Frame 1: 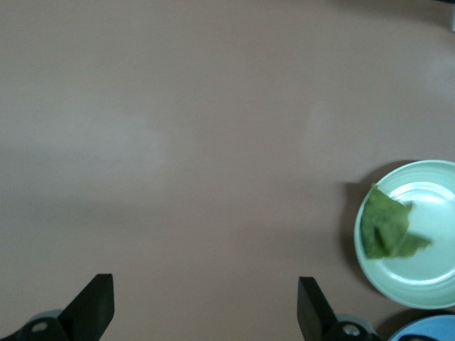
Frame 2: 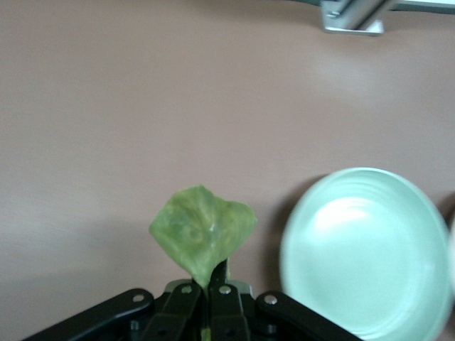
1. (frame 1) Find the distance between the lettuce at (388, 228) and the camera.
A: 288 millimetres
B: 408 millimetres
B
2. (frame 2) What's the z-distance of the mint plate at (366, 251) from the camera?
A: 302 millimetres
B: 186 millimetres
A
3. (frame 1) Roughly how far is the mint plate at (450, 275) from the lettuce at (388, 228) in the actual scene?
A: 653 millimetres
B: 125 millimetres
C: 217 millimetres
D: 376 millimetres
B
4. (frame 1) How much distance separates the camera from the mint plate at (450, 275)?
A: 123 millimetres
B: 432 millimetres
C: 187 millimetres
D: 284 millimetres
B
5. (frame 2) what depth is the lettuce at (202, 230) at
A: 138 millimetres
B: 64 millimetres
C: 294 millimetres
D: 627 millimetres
A
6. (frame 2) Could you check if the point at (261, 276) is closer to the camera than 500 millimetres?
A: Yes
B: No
A
